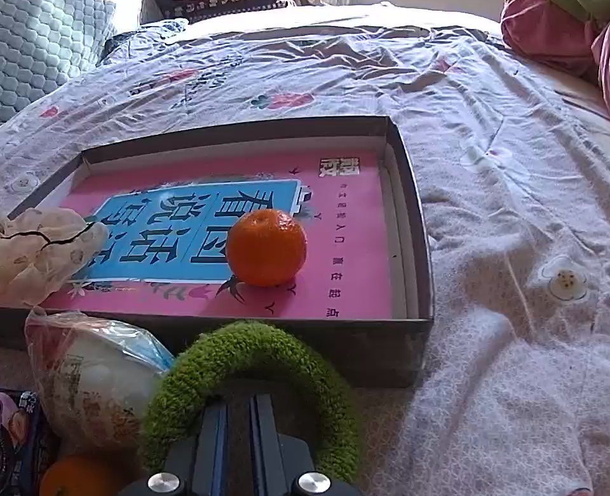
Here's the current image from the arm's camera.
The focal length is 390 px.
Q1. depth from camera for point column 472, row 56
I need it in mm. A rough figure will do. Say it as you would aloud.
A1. Five hundred ninety-seven millimetres.

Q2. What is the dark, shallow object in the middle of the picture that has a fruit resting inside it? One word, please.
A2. box

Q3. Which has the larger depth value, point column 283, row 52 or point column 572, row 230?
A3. Point column 283, row 52.

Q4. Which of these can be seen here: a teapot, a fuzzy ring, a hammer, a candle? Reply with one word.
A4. ring

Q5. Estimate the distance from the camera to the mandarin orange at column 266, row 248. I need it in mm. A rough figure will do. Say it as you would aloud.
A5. One hundred seventy-nine millimetres.

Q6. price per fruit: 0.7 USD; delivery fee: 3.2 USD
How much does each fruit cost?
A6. 0.7 USD

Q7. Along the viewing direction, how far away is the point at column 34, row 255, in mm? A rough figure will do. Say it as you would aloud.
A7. One hundred eighty-six millimetres.

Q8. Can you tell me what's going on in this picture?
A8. A gripper reaches over a bed with a patterned sheet, where an orange fruit sits in a shallow dark box with a pink and blue Chinese-printed bottom, next to a fuzzy green ring and some wrapped items.

